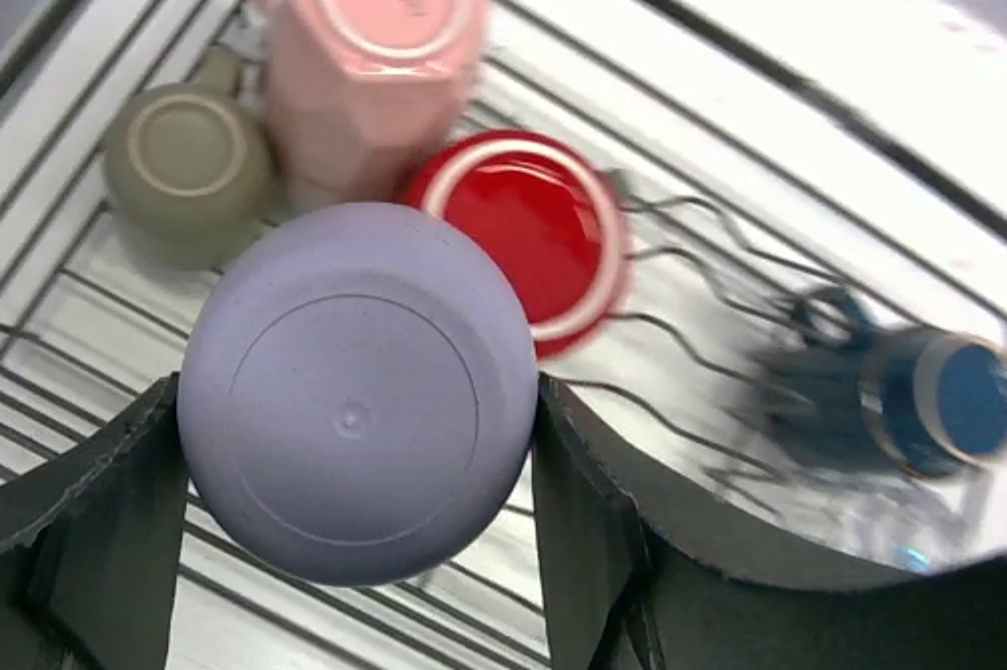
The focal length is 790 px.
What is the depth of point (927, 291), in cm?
42.7
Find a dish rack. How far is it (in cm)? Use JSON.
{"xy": [29, 323], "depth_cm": 32.5}
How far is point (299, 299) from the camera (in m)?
0.122
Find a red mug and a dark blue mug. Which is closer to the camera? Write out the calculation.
Red mug: pixel (520, 193), depth ≈ 26.5 cm
Dark blue mug: pixel (921, 400), depth ≈ 29.2 cm
Comparison: 26.5 < 29.2
Answer: red mug
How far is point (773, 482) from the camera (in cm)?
9.2
